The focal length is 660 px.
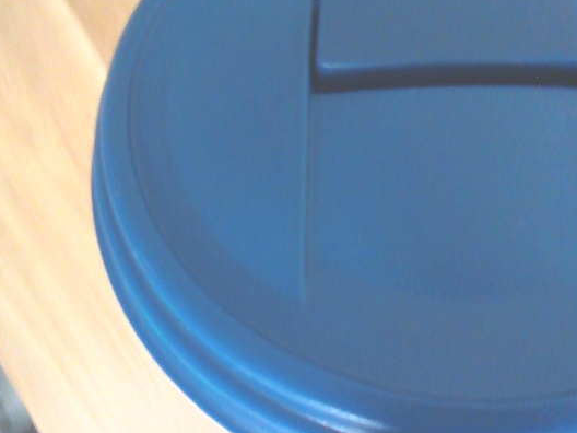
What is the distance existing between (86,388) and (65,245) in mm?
92

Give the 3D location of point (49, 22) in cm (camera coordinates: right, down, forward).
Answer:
(-14.2, -11.6, 39.4)

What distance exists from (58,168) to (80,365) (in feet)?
0.405

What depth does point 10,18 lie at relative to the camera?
395mm

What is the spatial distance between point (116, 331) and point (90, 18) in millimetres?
191

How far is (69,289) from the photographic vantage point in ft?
1.343

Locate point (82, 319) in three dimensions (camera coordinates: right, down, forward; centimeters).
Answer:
(-12.8, 6.4, 41.1)

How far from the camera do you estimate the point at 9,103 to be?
400 millimetres

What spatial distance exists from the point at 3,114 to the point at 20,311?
122 mm

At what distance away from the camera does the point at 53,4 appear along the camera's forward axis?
393mm

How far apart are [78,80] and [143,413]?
210 millimetres

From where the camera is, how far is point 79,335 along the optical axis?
1.354ft

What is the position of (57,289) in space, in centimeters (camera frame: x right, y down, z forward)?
(-14.3, 4.5, 41.0)

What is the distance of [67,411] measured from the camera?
419mm

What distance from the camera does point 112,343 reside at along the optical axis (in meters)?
0.414

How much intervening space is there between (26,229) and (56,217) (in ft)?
0.066

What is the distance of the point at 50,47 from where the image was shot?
1.297 feet

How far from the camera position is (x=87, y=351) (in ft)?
1.359
